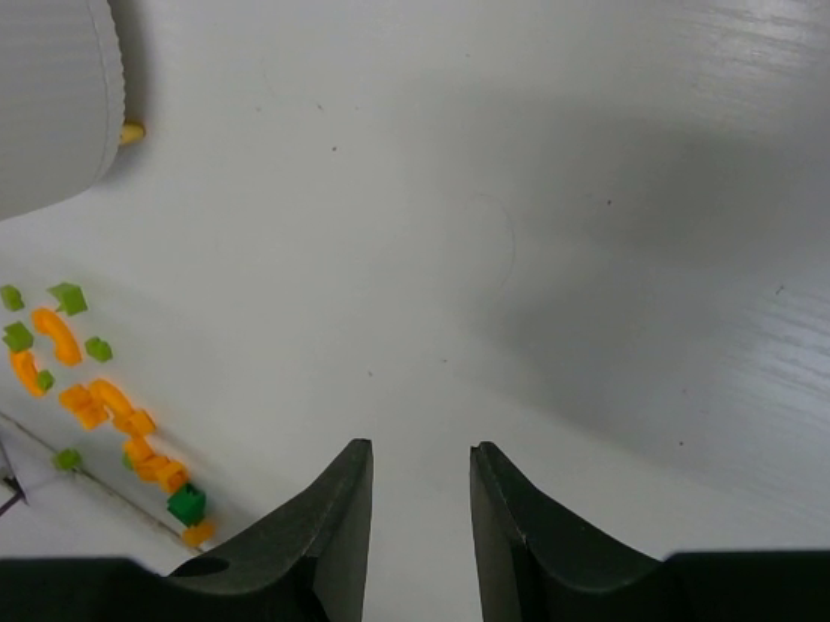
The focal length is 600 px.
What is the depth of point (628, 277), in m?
0.18
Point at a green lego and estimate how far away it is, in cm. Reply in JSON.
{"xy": [70, 295], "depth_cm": 35.8}
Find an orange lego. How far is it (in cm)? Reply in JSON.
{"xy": [47, 321], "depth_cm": 39.3}
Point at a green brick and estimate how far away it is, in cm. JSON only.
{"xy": [9, 292], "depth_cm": 40.6}
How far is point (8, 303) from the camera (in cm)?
40.8
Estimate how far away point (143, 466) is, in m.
0.41
